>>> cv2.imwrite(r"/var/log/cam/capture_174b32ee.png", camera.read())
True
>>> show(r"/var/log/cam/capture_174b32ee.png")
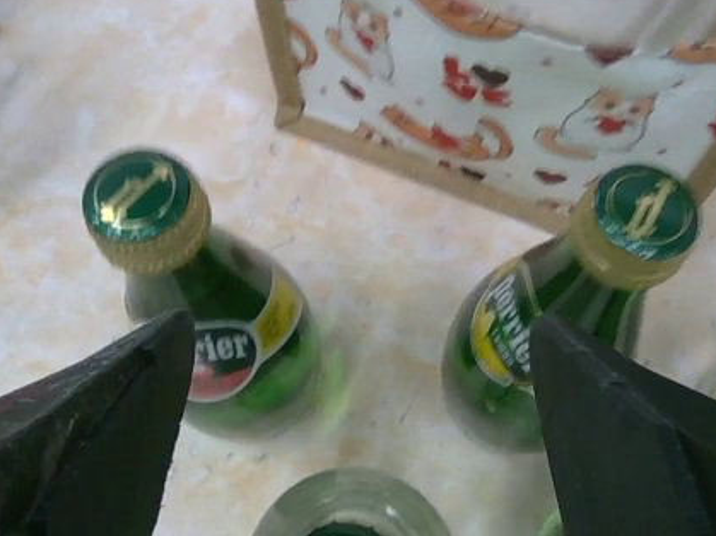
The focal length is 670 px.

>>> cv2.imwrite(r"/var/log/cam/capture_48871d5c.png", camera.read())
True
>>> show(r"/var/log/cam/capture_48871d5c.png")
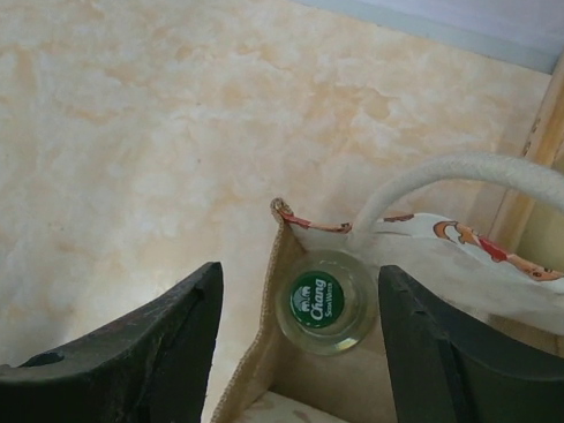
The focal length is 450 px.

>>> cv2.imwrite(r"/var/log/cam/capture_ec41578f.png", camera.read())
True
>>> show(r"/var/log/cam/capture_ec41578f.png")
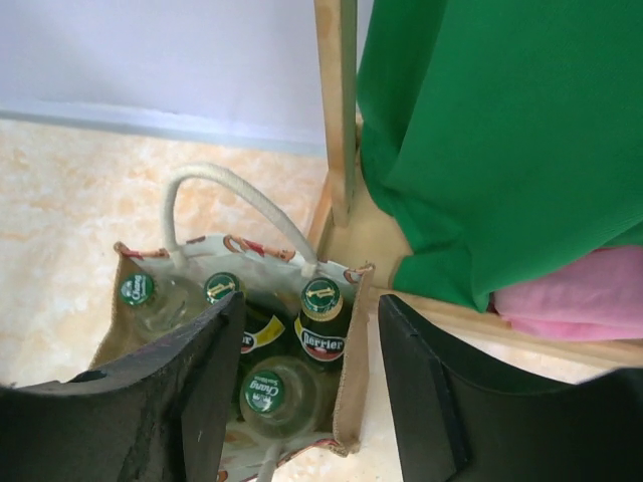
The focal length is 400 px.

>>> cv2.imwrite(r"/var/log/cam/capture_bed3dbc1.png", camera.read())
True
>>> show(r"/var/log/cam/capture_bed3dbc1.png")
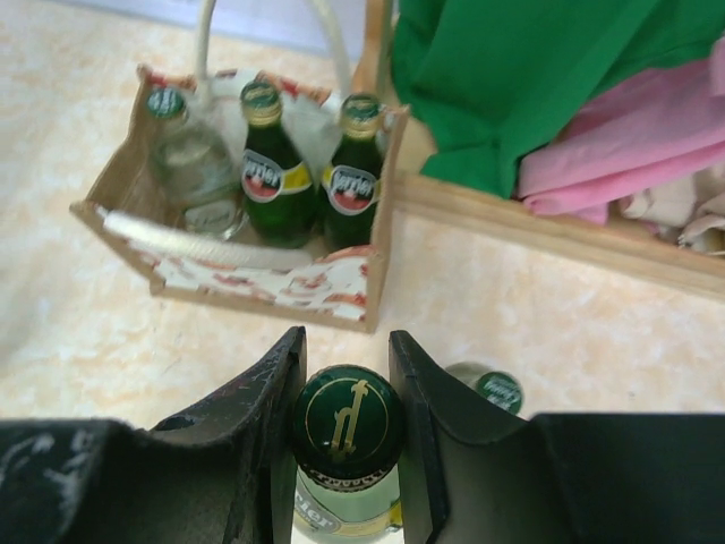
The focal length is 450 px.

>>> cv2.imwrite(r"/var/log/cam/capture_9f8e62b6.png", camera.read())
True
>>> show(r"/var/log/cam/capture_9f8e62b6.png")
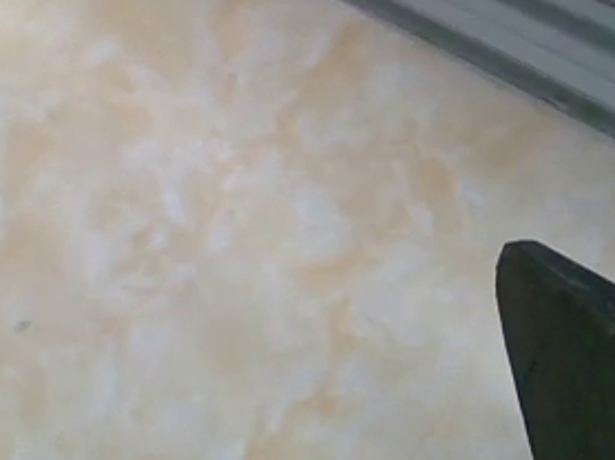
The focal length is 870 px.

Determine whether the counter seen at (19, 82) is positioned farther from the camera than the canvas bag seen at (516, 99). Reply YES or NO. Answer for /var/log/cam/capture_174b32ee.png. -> YES
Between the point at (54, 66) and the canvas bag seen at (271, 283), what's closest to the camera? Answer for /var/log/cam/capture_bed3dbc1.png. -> The canvas bag seen at (271, 283)
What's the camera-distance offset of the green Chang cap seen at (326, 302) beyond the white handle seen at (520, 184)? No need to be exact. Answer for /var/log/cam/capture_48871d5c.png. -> 0.08 m
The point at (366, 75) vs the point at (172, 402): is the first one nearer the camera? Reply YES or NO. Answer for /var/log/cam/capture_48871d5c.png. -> NO
